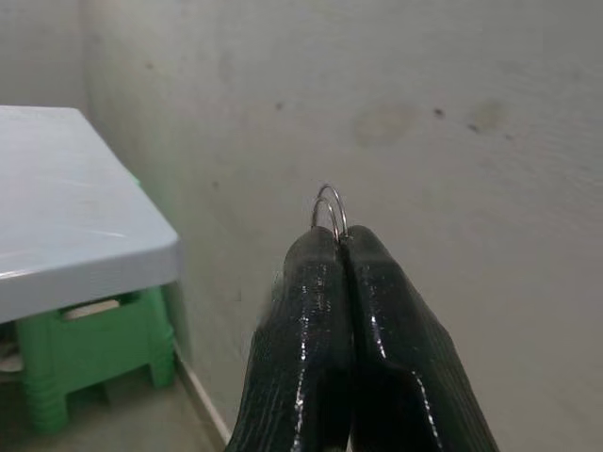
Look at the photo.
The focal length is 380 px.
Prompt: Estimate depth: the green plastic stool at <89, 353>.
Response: 34.9 inches

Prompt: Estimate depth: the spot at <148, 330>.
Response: 37.5 inches

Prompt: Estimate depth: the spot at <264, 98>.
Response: 21.1 inches

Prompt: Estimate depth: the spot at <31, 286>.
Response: 11.9 inches

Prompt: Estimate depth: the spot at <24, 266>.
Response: 12.2 inches

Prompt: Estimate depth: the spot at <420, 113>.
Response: 13.1 inches

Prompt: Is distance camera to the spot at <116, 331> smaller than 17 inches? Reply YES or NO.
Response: NO

